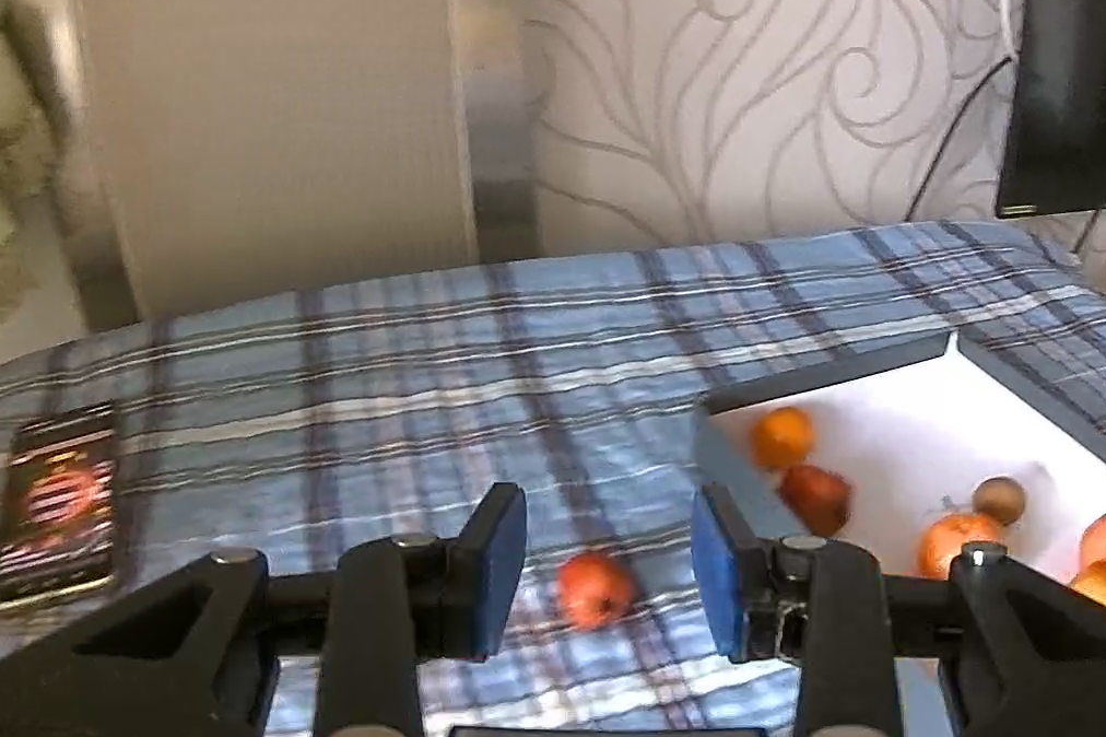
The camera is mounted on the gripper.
Am I right that the small red fruit near (597, 592) is wider than 0.8 inches? (yes/no)
yes
From where this photo was taken, how far away is the phone near (56, 517)?
Close to 14.1 inches.
